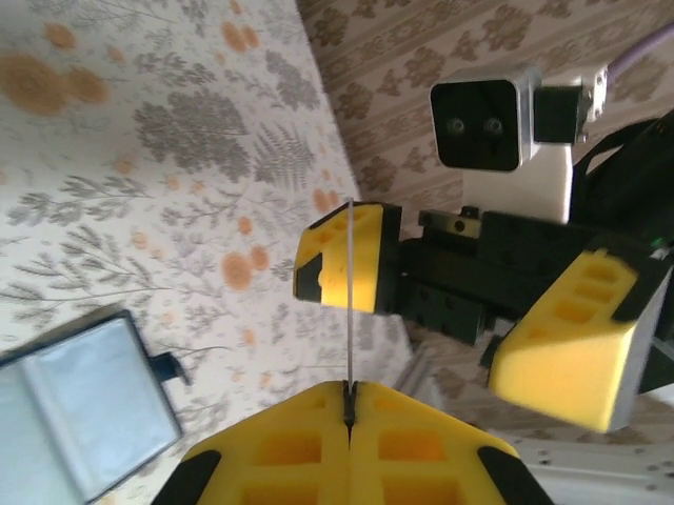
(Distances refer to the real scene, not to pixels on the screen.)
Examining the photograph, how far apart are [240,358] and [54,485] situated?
0.573ft

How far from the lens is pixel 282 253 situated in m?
0.49

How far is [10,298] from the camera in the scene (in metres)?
0.25

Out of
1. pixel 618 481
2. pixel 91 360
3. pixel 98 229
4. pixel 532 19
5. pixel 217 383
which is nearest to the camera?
pixel 91 360

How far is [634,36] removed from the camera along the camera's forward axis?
54.6 cm

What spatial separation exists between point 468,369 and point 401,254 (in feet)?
2.00

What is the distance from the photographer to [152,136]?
0.37m

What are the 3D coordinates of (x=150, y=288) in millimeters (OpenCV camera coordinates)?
(-153, 29, 328)

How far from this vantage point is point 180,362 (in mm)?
334

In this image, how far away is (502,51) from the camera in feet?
2.05

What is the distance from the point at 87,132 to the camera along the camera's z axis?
1.034ft

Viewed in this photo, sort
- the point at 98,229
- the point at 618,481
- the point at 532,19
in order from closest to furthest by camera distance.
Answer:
the point at 98,229
the point at 618,481
the point at 532,19

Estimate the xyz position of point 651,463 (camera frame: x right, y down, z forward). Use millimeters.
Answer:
(304, 206, 398)

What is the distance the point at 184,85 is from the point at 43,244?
0.23 metres

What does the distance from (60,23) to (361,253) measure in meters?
0.31

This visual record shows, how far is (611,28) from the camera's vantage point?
55.6 centimetres

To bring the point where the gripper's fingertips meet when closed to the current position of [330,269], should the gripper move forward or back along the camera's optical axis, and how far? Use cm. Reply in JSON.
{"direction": "forward", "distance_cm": 9.3}

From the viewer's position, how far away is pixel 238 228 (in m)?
0.43

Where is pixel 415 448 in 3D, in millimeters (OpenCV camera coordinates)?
(13, 34, 71)

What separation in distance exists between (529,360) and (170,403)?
0.900 feet

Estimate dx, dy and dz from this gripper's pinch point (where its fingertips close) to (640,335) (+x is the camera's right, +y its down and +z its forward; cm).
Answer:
(8.5, -1.1, 2.4)

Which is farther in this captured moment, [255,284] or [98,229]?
[255,284]

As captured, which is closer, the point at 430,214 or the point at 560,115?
the point at 560,115

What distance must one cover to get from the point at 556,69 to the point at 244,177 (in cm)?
48.2

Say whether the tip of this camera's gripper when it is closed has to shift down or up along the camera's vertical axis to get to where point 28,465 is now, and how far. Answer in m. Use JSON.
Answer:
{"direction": "down", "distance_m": 0.084}

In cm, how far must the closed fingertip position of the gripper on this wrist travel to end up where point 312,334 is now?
41.0

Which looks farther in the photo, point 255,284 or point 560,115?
point 255,284
